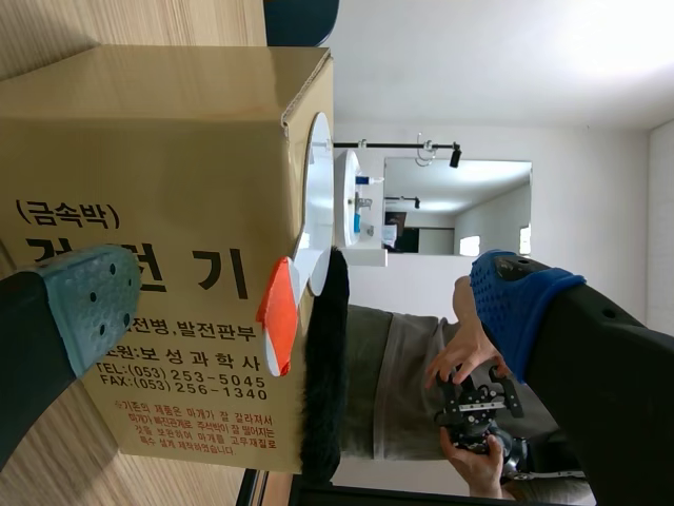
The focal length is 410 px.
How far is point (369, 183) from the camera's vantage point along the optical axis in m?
2.451

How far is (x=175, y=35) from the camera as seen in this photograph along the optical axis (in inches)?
10.01

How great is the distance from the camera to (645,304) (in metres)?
2.285

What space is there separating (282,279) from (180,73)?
88mm

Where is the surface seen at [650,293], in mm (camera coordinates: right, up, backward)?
(1701, -238, -2256)

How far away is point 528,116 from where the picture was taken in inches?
87.58

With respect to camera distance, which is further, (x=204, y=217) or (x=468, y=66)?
(x=468, y=66)

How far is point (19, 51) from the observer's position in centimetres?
14.6

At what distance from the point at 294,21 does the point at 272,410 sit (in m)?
0.458

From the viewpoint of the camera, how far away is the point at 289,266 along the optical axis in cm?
11.4

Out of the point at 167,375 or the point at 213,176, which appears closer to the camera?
the point at 213,176

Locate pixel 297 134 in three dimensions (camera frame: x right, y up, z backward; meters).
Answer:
(-0.013, 0.033, -0.118)

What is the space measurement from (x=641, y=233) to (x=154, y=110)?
9.147 feet

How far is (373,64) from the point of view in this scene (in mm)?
1798

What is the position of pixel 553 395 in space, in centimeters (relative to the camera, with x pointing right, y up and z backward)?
(4.2, -2.9, -8.1)

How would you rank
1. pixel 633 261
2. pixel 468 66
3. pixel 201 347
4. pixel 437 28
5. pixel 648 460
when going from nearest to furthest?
pixel 648 460
pixel 201 347
pixel 437 28
pixel 468 66
pixel 633 261

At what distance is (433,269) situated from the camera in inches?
96.93

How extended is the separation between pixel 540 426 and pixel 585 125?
199.1 centimetres

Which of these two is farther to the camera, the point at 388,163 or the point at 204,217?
the point at 388,163

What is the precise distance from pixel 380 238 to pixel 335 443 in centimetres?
235.5

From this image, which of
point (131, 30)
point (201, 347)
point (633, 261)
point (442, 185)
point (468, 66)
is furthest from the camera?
point (442, 185)

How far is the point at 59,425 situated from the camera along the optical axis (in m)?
0.176

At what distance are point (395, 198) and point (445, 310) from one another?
89.7cm
